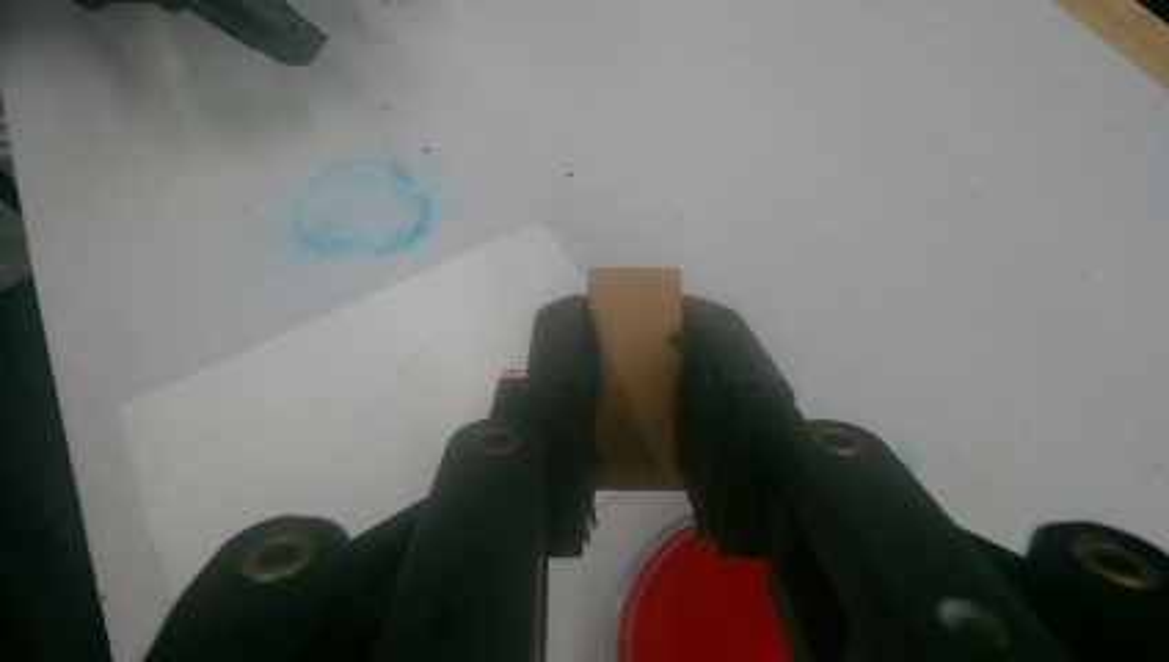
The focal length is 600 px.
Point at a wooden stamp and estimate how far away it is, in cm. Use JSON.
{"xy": [635, 373], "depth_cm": 9.5}
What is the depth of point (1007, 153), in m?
0.27
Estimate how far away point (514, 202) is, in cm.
23.0
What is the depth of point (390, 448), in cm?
18.1
